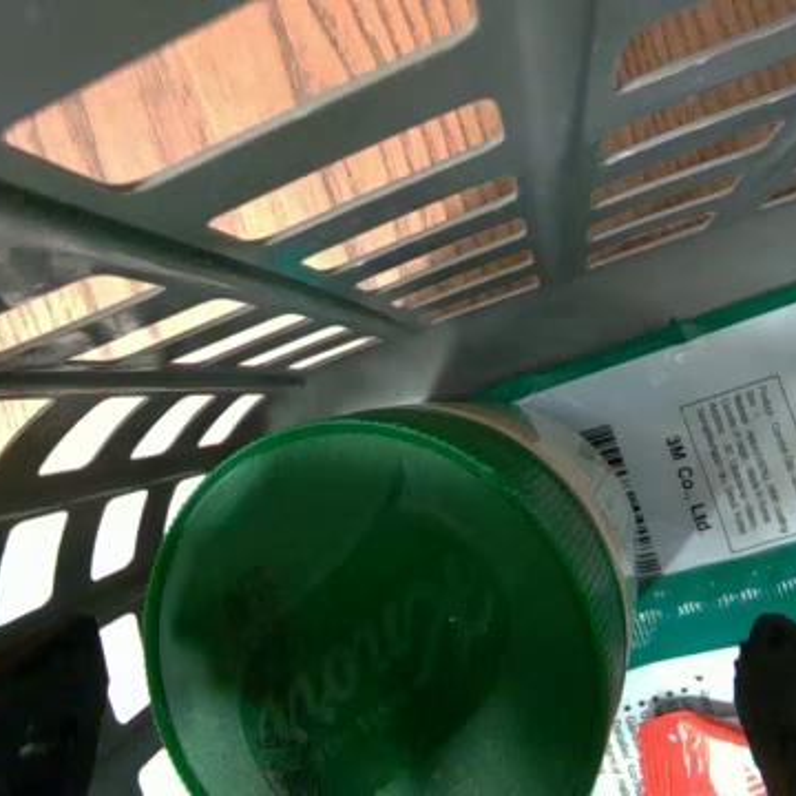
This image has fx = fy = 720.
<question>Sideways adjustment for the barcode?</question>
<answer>right 4 cm</answer>
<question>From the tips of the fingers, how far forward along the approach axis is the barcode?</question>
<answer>approx. 7 cm</answer>
